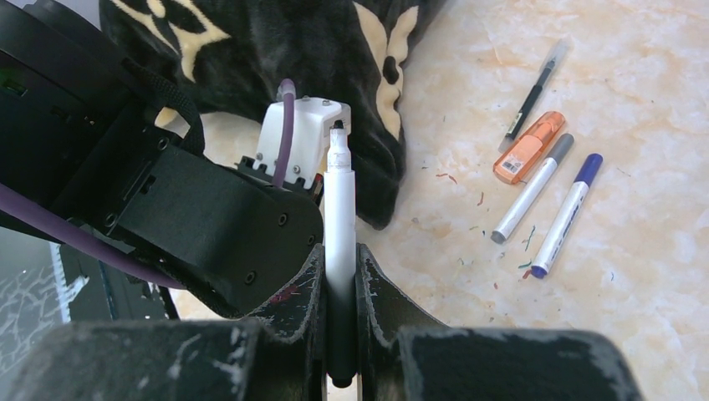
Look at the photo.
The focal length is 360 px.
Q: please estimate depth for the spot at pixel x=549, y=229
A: 311 mm
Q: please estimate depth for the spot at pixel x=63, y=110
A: 133 mm
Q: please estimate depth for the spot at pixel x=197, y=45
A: 355 mm
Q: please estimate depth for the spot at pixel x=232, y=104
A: 416 mm
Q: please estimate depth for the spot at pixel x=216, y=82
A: 390 mm
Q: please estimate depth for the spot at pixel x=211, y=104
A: 431 mm
